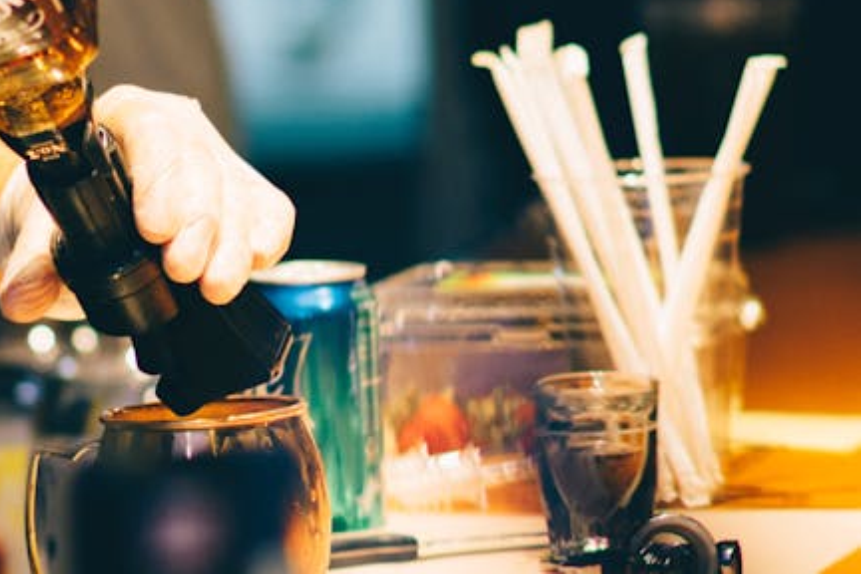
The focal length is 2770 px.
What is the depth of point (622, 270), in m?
1.226
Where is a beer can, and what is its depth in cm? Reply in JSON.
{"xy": [333, 377], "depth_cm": 117.2}
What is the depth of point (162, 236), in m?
0.913
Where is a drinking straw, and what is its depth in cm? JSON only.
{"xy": [598, 230], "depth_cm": 123.2}
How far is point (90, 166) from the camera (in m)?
0.910
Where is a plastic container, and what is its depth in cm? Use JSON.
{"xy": [471, 377], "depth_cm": 122.2}
